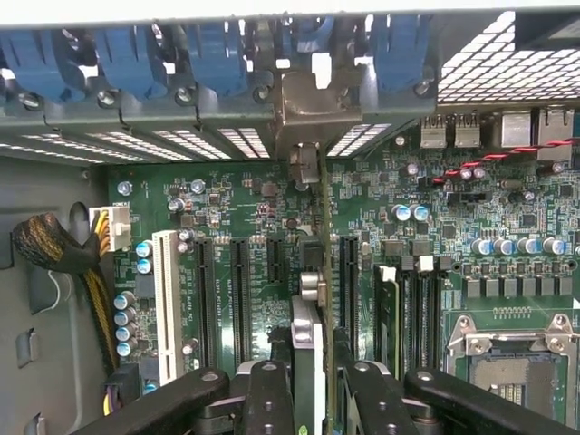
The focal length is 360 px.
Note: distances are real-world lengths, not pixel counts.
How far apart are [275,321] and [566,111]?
187 mm

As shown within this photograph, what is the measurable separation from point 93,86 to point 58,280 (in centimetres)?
10.9

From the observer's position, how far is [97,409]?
200 millimetres

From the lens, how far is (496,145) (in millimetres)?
180

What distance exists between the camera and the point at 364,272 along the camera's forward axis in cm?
20.8

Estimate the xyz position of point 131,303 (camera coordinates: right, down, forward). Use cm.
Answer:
(-9.2, 4.8, 20.8)

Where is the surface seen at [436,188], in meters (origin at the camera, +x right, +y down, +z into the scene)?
(0.085, -0.020, 0.205)

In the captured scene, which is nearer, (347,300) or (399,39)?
(399,39)

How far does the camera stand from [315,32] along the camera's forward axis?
83mm

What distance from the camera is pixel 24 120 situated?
0.10m

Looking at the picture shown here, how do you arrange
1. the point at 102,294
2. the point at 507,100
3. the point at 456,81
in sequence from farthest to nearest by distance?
the point at 102,294, the point at 507,100, the point at 456,81

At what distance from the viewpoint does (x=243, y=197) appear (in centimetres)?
20.6

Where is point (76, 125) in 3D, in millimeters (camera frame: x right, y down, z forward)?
(-59, -27, 97)

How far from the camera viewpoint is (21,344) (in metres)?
0.15

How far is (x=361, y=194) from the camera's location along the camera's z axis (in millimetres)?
206

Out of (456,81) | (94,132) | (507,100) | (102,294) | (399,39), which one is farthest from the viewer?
(102,294)

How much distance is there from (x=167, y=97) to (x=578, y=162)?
0.23 meters

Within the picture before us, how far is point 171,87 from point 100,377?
0.610ft

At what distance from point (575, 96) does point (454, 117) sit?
5.1 cm

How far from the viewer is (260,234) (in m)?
0.21

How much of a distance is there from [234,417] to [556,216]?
21.1cm

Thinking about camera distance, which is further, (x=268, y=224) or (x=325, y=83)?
(x=268, y=224)

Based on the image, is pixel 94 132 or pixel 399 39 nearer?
pixel 399 39
